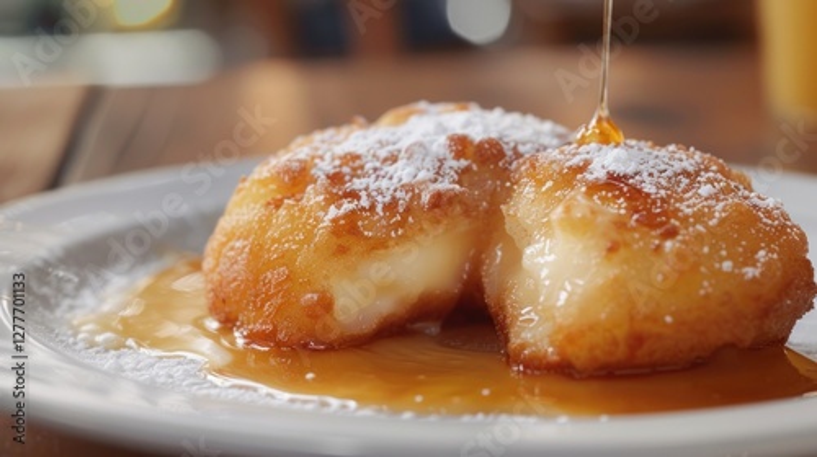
* **the golden fried pastry at 363,224 camera depth (cm):** 33.2
* **deeper object, point 308,191 vs point 113,247:** point 113,247
* **estimated 3D distance, point 113,247 to point 308,191 (cm):** 8.0
